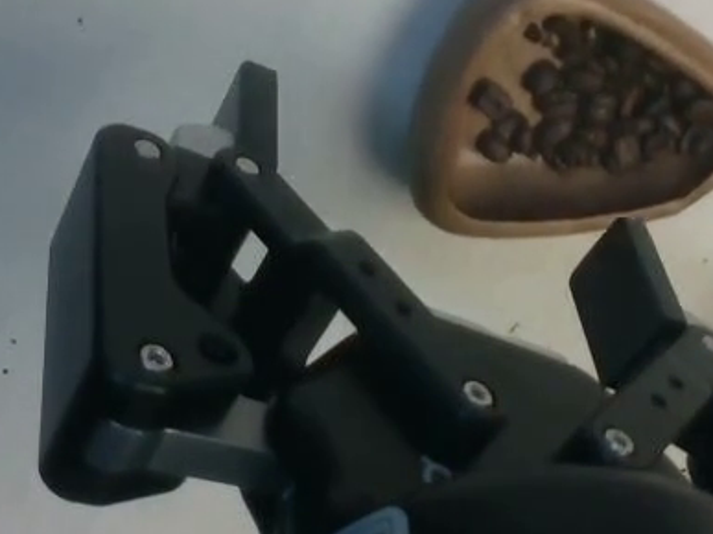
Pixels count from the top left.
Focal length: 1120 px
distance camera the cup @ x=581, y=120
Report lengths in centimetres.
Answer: About 31.7 centimetres
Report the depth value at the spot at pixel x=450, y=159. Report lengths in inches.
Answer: About 12.0 inches
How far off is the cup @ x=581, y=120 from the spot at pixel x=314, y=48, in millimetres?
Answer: About 77 millimetres
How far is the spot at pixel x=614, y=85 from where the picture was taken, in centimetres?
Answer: About 31.2 centimetres
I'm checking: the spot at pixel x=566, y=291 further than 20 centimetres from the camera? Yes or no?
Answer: Yes
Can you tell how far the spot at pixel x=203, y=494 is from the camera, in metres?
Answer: About 0.398 metres
